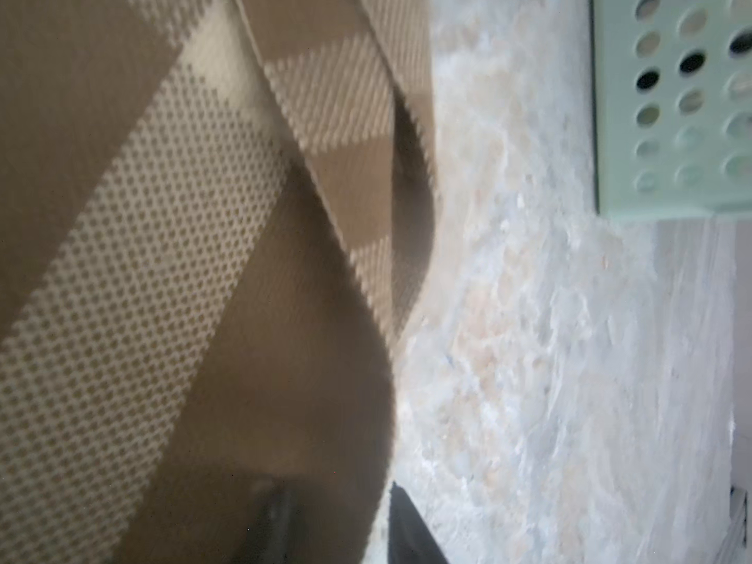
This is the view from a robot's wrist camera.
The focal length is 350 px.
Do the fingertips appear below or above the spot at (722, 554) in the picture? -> above
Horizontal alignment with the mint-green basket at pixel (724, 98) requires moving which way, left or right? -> right
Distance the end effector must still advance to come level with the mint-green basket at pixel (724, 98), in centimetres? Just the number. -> 12.8
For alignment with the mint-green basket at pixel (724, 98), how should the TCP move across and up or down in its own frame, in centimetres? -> right by 18.3 and up by 9.1
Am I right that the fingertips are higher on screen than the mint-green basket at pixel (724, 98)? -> no
